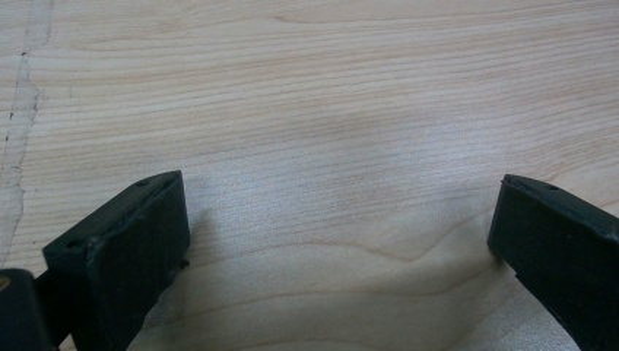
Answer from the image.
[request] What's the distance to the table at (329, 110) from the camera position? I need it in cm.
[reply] 12 cm
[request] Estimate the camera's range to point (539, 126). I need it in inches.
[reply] 5 in
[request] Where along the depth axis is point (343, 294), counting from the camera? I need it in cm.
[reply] 10 cm
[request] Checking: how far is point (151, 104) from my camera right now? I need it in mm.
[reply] 124 mm
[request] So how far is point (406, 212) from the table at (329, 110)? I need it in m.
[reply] 0.05 m
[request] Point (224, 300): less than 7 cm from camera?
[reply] no
